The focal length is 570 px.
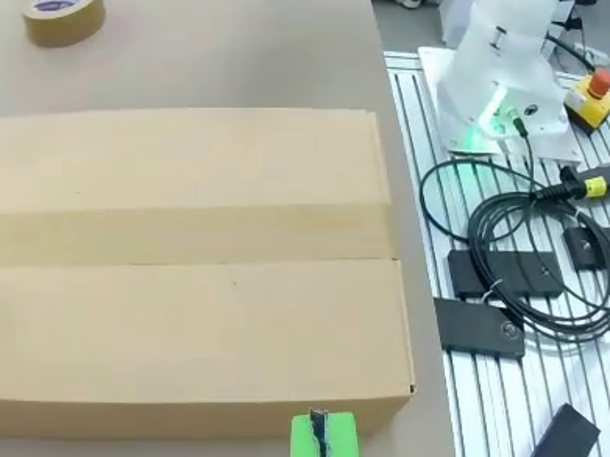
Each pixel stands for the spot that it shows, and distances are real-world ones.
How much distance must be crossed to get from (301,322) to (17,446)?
0.840 ft

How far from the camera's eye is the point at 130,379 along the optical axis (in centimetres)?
33.2

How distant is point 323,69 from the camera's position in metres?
0.669

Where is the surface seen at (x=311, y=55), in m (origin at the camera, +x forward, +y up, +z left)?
(0.684, 0.216, -0.009)

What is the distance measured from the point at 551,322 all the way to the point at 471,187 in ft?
0.766

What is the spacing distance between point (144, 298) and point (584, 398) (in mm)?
535

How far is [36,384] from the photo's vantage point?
0.323 m

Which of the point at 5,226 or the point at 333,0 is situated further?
the point at 333,0

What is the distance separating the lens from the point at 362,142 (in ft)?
1.501

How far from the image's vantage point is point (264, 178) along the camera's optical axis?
0.430m

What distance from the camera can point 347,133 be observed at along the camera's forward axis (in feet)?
1.520

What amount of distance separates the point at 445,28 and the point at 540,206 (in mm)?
1690

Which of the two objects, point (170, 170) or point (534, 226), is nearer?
point (170, 170)

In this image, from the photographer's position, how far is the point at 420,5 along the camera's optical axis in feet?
7.731

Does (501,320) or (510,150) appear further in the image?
(510,150)

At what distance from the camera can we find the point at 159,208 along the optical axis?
407 mm

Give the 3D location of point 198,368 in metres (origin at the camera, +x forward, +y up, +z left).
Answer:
(0.342, -0.087, 0.066)

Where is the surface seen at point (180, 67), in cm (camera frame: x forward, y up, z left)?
(65.4, 19.6, 14.8)

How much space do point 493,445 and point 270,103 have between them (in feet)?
1.498

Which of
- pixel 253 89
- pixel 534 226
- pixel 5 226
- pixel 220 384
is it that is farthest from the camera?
pixel 534 226

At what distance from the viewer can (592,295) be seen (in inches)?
27.19

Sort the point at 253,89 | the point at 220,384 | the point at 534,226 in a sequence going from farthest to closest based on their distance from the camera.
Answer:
the point at 534,226
the point at 253,89
the point at 220,384

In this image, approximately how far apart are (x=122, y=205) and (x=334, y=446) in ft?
1.054
